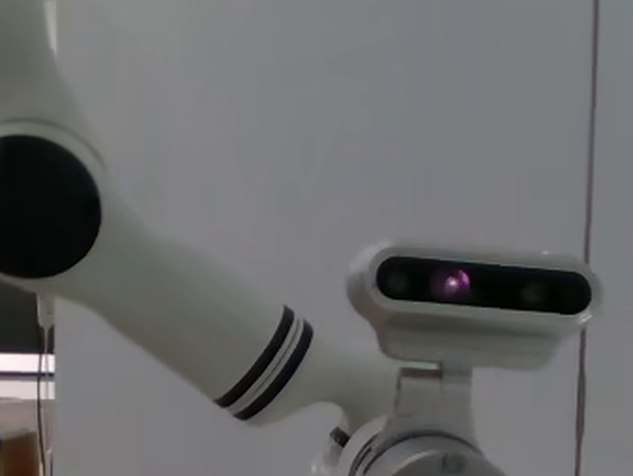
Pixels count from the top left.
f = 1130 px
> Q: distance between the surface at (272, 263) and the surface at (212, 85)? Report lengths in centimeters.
13 cm
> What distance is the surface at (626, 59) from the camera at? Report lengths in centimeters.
80 cm
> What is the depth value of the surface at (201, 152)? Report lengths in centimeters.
83 cm
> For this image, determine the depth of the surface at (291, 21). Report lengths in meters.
0.82 m
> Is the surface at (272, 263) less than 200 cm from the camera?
yes
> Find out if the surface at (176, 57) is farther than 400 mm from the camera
yes
